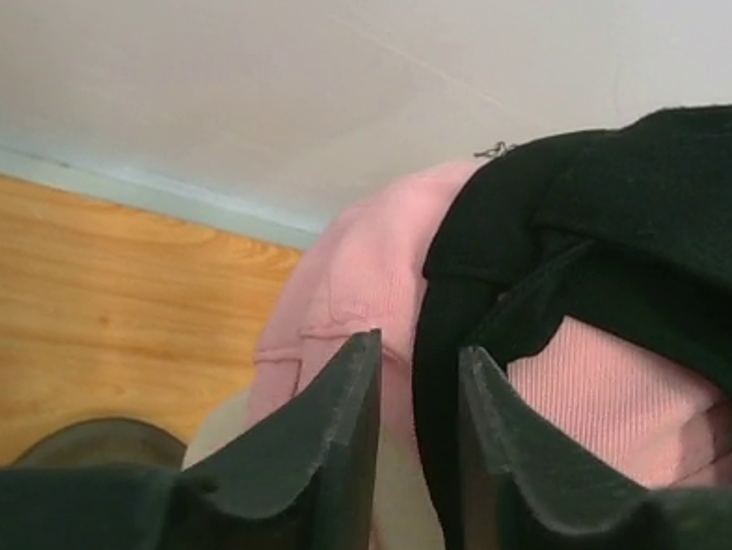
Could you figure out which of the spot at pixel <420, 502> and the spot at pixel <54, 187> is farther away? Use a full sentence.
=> From the camera's viewpoint, the farther of the spot at pixel <420, 502> and the spot at pixel <54, 187> is the spot at pixel <54, 187>.
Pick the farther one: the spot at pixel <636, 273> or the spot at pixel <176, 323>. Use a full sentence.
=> In this photo, of the spot at pixel <636, 273> and the spot at pixel <176, 323>, the more distant one is the spot at pixel <176, 323>.
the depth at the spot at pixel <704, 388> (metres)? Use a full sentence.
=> Seen from the camera, the spot at pixel <704, 388> lies at a depth of 0.140 m.
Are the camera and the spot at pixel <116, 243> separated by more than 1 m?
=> Nope
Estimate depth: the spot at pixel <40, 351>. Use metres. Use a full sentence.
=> Along the camera's viewing axis, the spot at pixel <40, 351> is 0.508 m out.
